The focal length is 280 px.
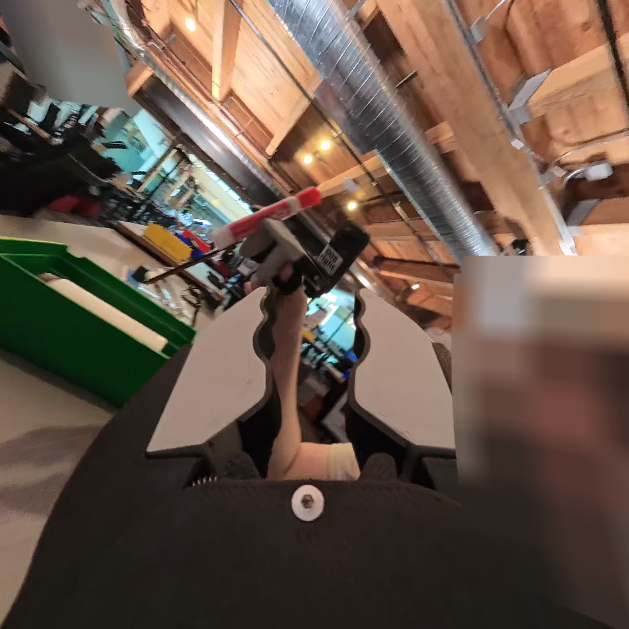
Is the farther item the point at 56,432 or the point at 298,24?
the point at 298,24

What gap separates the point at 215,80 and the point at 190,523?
6.089 m

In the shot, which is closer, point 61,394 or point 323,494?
point 323,494

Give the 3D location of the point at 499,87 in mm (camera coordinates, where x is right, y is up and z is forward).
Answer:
(1384, 1681, 2040)

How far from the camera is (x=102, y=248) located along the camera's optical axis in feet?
3.758

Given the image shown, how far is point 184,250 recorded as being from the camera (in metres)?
1.912

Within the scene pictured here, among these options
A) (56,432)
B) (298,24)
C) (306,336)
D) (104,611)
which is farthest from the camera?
(306,336)

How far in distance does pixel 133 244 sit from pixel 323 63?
1.933m

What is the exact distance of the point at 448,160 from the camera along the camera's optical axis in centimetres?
316.1

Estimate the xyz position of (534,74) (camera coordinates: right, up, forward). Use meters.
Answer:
(1.643, 1.778, 2.036)

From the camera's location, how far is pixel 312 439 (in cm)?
245.2

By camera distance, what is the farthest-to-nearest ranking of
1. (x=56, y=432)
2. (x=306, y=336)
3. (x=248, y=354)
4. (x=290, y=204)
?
(x=306, y=336) → (x=56, y=432) → (x=290, y=204) → (x=248, y=354)

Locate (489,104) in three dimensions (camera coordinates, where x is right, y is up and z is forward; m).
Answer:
(1.295, 1.540, 2.020)

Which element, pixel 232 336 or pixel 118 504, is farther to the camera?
pixel 232 336

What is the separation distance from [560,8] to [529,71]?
1.243ft

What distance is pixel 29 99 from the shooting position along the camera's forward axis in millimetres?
3250

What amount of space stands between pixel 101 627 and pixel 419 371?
3.10 inches

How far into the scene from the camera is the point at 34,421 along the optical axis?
0.999 ft

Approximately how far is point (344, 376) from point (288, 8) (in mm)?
3305

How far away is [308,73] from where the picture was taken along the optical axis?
11.576ft

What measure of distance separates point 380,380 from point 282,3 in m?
2.844

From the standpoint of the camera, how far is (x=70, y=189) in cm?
107.6

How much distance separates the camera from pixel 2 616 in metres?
0.182
